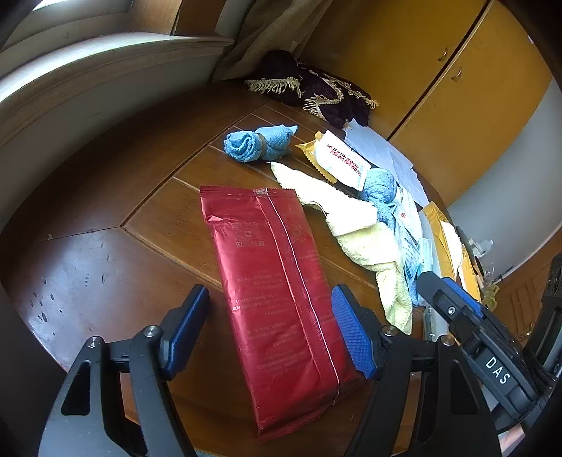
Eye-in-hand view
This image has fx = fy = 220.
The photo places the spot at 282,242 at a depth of 150 mm.
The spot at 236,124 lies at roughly 257 mm from the camera.
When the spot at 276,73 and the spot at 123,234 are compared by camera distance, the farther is the spot at 276,73.
